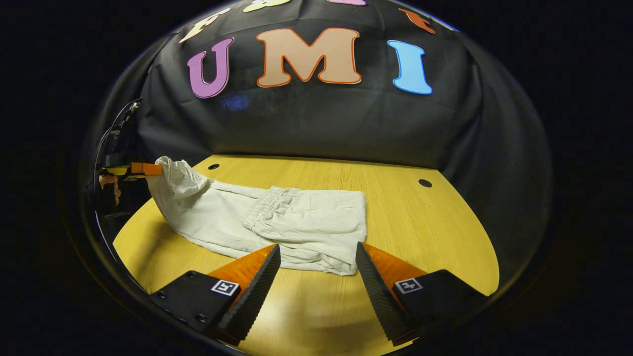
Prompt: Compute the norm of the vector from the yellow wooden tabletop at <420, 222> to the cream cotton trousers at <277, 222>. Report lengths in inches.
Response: Around 13.8 inches

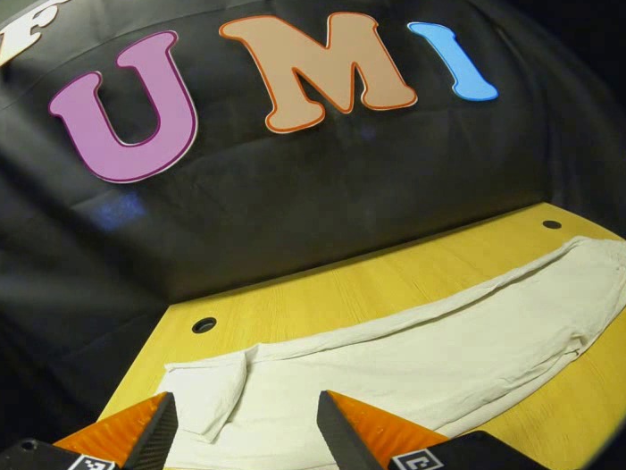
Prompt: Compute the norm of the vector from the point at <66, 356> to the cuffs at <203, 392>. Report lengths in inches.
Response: Around 20.7 inches

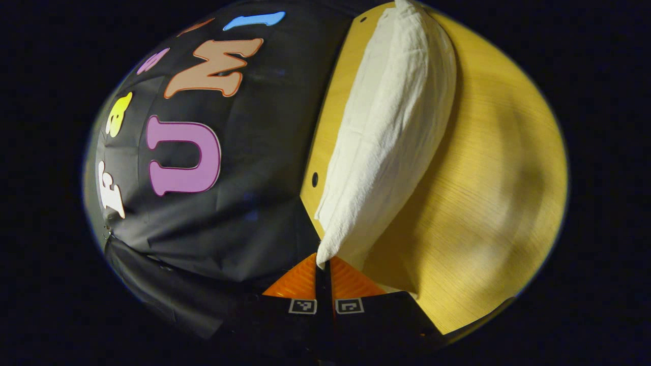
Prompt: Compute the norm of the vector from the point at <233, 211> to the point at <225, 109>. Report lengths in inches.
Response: Around 16.1 inches

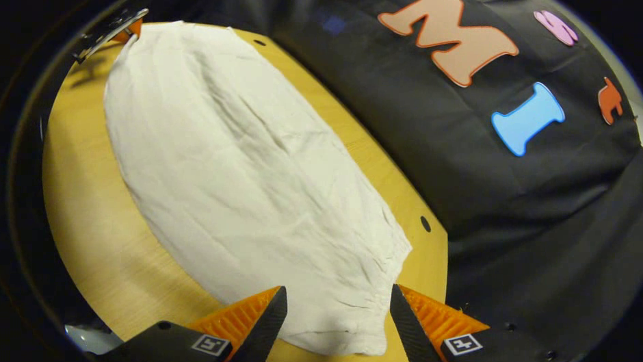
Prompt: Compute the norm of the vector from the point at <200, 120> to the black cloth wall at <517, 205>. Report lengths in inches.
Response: Around 35.3 inches

